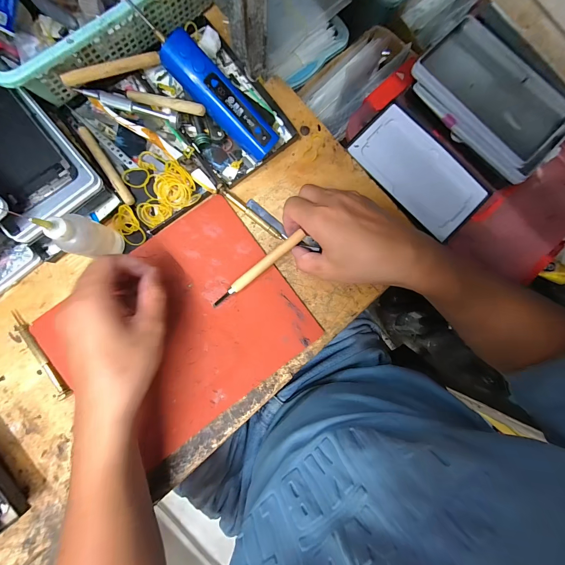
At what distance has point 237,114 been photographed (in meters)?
0.285

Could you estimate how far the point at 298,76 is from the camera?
439 mm

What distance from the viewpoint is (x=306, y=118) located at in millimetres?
338

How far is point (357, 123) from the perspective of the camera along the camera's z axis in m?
0.372

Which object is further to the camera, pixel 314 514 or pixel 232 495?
pixel 232 495

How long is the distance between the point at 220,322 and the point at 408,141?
32.3cm

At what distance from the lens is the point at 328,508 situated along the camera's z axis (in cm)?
27.0

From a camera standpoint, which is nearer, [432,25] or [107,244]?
[107,244]

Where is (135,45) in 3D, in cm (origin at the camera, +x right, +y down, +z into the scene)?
(-15.9, -25.6, 30.2)

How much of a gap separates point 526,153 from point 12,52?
0.589 m

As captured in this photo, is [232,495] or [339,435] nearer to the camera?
[339,435]

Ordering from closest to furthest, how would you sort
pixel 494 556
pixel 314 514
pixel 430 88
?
pixel 494 556 → pixel 314 514 → pixel 430 88

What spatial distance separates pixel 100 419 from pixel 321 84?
50.8 cm

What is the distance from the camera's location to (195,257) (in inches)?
12.48

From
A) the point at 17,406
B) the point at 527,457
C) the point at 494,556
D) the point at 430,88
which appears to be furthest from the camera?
the point at 430,88

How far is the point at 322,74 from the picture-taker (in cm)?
43.2

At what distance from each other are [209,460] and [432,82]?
0.589 meters

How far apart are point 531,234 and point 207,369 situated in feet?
1.454

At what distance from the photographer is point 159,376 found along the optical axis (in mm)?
309

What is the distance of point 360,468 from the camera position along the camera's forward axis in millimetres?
262

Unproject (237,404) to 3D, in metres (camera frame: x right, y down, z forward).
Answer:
(-0.050, 0.137, 0.315)

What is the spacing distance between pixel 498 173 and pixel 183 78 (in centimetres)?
37.6

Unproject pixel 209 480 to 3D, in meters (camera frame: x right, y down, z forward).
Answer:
(-0.107, 0.290, 0.410)
